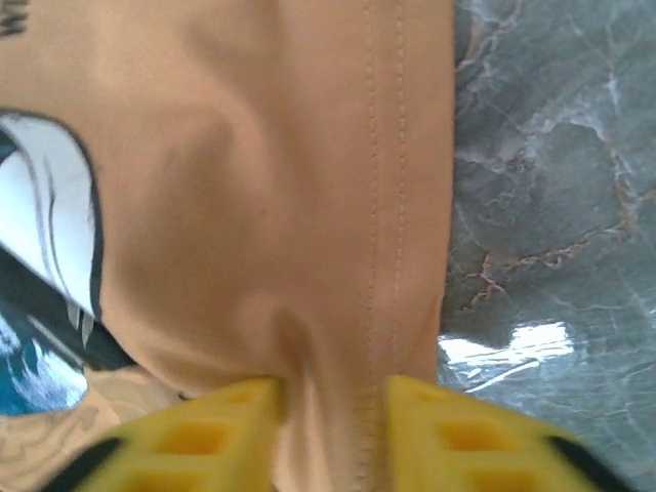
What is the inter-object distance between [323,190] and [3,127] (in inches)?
3.50

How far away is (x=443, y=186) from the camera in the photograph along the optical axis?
8.9cm

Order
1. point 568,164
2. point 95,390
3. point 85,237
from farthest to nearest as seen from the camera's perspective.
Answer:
point 95,390
point 85,237
point 568,164

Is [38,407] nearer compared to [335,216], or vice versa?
[335,216]

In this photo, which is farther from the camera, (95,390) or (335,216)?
(95,390)

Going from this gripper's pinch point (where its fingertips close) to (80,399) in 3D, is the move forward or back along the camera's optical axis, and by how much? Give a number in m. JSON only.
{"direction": "forward", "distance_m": 0.049}

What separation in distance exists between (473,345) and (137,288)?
0.286ft

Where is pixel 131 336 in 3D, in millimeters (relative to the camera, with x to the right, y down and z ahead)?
(-53, 25, 106)

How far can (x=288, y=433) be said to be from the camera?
10.3cm

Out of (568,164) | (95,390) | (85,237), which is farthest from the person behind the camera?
(95,390)

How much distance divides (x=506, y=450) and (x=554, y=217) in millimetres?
51

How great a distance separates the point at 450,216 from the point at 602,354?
0.162 feet

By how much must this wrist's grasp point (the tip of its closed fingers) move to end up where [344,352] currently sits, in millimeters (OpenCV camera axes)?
(3, -9, 4)

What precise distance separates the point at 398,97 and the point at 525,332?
2.52 inches

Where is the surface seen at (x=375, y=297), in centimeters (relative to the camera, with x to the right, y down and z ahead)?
(1.0, 1.3, 9.5)

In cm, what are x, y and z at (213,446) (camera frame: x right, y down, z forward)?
(-2.1, 3.6, 7.1)

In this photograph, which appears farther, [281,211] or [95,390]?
[95,390]

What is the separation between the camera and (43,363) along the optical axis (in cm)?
13.9

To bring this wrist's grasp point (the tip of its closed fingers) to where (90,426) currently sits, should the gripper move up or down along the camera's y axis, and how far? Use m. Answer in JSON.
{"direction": "down", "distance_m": 0.034}

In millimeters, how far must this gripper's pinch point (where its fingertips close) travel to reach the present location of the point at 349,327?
16

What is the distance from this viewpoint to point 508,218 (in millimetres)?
90

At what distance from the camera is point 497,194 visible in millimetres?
89

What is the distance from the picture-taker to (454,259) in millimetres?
97

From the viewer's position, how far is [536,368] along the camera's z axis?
0.328 ft

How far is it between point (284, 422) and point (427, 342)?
4.2cm

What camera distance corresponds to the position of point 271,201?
9.5 cm

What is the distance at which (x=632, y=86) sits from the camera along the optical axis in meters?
0.08
